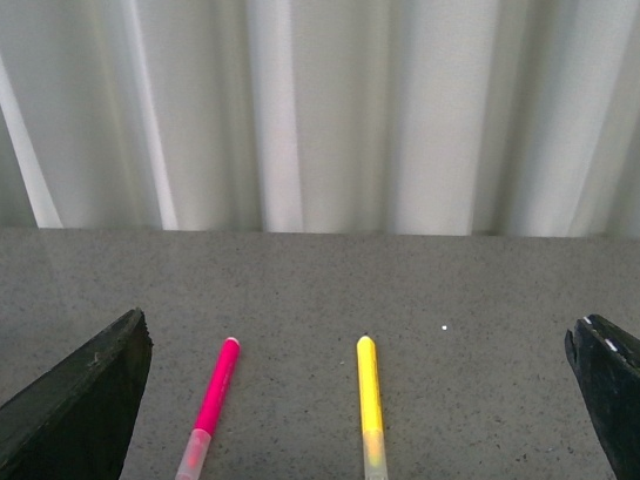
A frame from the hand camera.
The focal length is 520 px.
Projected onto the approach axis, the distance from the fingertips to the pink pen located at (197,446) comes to 6.3 in.
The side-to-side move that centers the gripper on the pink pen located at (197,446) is 3.6 in to the left.
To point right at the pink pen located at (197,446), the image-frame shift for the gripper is down.
